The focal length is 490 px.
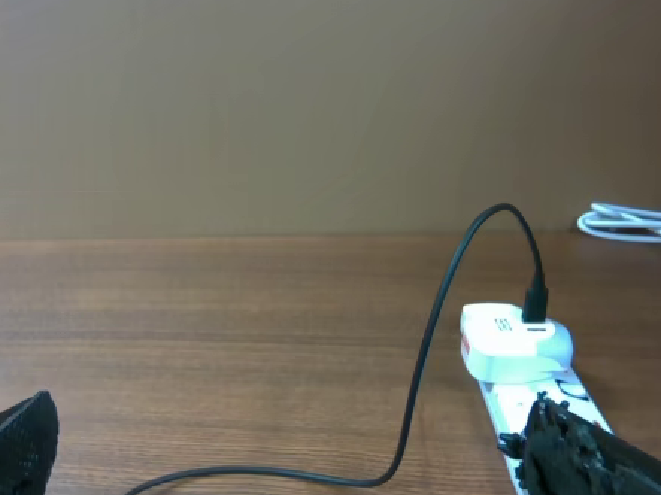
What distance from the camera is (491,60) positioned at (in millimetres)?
555

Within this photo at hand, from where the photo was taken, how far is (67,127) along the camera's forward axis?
0.58m

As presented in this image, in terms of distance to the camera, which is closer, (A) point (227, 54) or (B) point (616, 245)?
(A) point (227, 54)

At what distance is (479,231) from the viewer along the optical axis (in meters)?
0.63

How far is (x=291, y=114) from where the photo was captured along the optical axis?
57.9 centimetres

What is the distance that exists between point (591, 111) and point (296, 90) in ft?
1.12

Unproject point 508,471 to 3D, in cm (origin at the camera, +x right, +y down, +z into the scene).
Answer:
(10.8, 13.8, 30.6)

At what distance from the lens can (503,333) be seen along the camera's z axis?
33.8 centimetres

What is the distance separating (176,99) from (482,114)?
364mm

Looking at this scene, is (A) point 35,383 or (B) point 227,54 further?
(B) point 227,54

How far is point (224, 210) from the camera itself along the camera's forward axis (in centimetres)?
63.4

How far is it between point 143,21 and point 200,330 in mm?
357

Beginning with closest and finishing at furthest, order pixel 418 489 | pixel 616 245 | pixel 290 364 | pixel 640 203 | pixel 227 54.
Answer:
1. pixel 418 489
2. pixel 290 364
3. pixel 227 54
4. pixel 616 245
5. pixel 640 203

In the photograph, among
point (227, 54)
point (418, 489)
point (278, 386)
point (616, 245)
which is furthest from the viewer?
point (616, 245)

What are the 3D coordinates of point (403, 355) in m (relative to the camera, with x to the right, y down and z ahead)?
(0.060, 0.090, 0.410)

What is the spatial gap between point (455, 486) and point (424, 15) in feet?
1.52

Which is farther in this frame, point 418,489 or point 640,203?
point 640,203

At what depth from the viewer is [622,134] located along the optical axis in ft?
1.94

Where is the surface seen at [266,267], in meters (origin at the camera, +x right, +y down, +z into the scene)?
(-0.075, 0.023, 0.553)

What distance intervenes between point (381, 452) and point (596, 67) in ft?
1.60

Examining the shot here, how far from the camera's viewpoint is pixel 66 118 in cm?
57.7

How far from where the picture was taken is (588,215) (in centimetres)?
62.3

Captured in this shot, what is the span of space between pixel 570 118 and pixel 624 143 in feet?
0.24
